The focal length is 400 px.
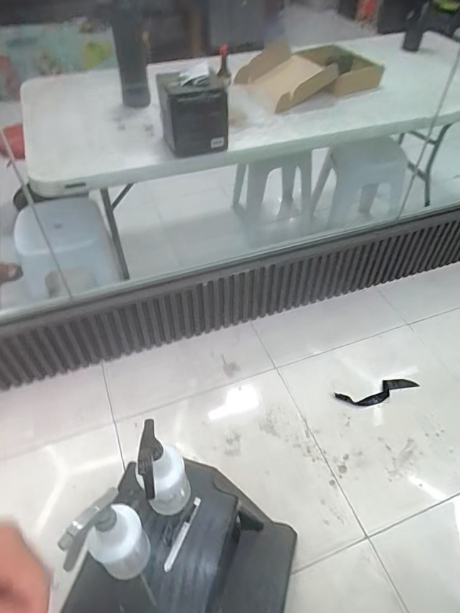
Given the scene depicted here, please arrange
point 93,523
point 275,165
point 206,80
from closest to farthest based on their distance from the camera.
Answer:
point 93,523 < point 206,80 < point 275,165

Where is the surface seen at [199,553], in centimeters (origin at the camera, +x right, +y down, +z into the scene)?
(-5.6, 45.9, 74.9)

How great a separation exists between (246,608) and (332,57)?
65.51 inches

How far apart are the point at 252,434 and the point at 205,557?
59.9 centimetres

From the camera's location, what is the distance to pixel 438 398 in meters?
1.427

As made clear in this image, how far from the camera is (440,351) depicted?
157.0 centimetres

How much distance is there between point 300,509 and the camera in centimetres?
118.8

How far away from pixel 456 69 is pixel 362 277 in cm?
78.3

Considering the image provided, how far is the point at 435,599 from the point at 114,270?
138.5cm

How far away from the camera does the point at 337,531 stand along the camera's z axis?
1147 millimetres

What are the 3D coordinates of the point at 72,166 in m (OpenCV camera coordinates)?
(-0.500, -0.444, 1.281)

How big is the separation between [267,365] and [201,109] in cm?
90.0

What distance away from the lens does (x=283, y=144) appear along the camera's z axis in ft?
4.003

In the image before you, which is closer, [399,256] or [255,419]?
[255,419]

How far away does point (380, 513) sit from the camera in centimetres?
118.0

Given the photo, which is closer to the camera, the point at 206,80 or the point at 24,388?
the point at 206,80

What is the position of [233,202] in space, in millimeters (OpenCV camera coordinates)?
(21, -550, 2129)

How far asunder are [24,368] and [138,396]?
0.410 m

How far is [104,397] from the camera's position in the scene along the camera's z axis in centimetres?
140.6

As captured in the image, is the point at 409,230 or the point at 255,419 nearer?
the point at 255,419

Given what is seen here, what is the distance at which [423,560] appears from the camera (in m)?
1.101

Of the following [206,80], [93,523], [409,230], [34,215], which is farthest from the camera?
[409,230]

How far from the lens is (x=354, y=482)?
123.1 cm
